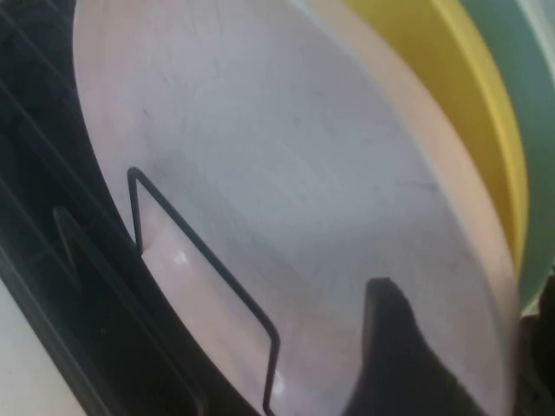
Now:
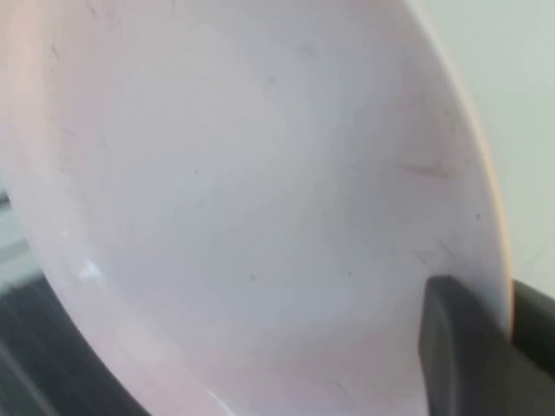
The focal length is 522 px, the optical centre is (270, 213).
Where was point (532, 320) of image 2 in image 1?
on the gripper
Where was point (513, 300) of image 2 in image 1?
on the gripper
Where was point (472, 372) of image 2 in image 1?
on the gripper
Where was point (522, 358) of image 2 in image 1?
on the gripper
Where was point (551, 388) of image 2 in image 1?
on the gripper
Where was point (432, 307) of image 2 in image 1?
on the gripper
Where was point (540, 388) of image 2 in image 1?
on the gripper
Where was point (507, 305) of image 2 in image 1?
on the gripper
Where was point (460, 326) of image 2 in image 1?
on the gripper
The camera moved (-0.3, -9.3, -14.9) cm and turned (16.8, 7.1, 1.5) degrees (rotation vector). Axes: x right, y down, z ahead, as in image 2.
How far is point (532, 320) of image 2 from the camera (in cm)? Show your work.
Match in image 1: it moves with the camera, so can't triangulate
Depth by eye: about 9.3 cm
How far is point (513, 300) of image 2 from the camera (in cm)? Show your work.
Match in image 1: it moves with the camera, so can't triangulate
Depth by eye: about 9.8 cm
